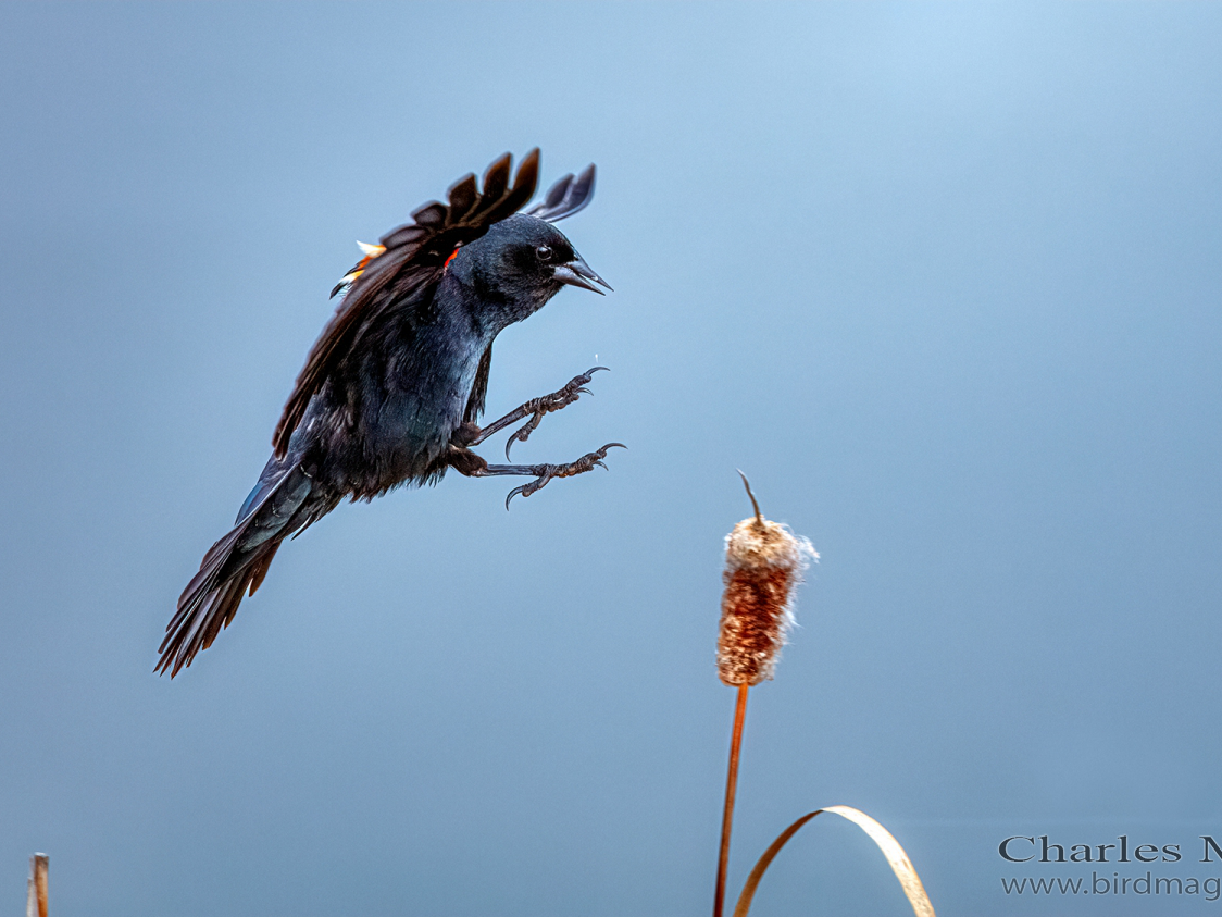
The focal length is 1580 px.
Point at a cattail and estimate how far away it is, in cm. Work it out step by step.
Pixel: (758, 596)
Edge pixels: (744, 684), (747, 479)
Size in the image = sqrt((747 - 744)**2 + (684 - 479)**2) = 205 px
True size ~ 6.5 cm
Depth = focal length * true size / size in the image = 1580 * 6.5 / 205 = 50.1 cm
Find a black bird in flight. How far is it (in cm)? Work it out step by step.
Pixel: (404, 375)
Edge pixels: (160, 669), (585, 170)
Size in the image = sqrt((585 - 160)**2 + (669 - 170)**2) = 655 px
True size ~ 23.5 cm
Depth = focal length * true size / size in the image = 1580 * 23.5 / 655 = 56.7 cm
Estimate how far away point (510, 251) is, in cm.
56.1
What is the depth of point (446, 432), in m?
0.575
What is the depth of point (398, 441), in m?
0.567
